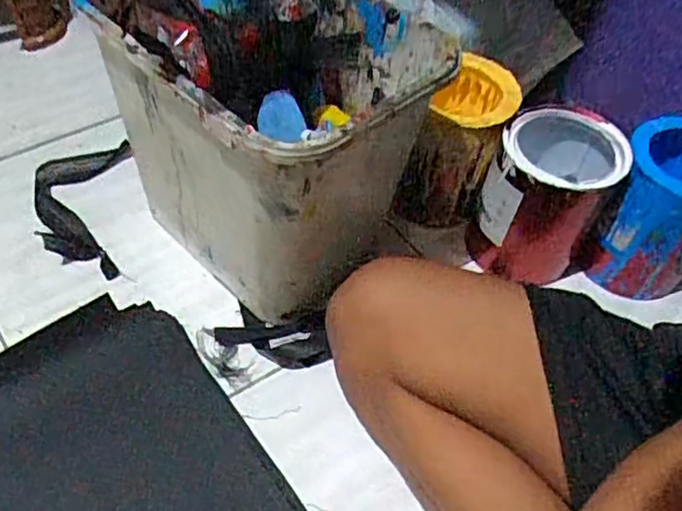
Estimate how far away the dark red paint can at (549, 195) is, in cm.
63.3
